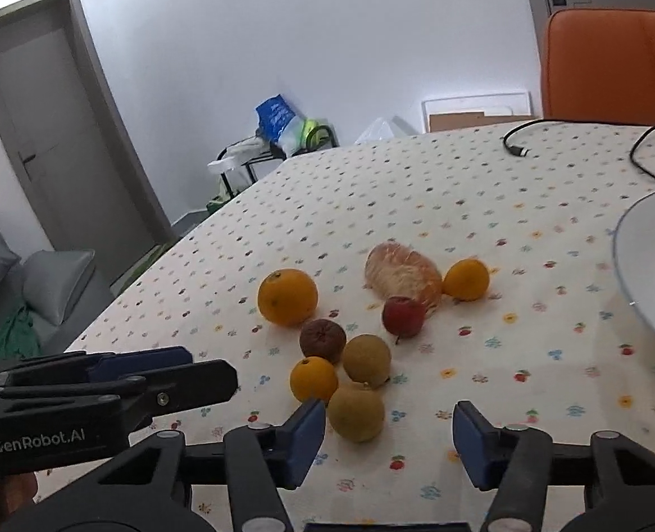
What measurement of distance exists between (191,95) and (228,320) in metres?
2.319

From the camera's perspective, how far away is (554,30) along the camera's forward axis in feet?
1.560

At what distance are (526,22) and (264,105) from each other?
1.186 meters

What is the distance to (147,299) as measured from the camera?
1.299ft

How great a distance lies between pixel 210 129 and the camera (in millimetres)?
2340

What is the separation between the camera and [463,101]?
1.587m

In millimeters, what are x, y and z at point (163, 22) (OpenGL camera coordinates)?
(-990, 1415, -2004)

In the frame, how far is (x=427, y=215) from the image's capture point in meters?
0.345

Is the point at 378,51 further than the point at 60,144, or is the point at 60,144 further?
the point at 60,144

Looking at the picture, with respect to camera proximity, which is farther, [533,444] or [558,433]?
[558,433]

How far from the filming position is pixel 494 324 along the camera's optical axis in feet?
0.700

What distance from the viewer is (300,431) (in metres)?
0.100

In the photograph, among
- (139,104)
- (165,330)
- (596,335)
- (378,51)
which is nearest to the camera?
(596,335)

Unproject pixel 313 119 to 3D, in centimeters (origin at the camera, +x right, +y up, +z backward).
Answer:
(-8.3, 72.4, -199.9)

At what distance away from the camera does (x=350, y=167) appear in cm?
51.8

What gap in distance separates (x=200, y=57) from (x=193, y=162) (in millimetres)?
713

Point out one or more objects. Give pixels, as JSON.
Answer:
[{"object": "plate", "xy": [651, 302]}]

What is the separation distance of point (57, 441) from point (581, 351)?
0.226 metres
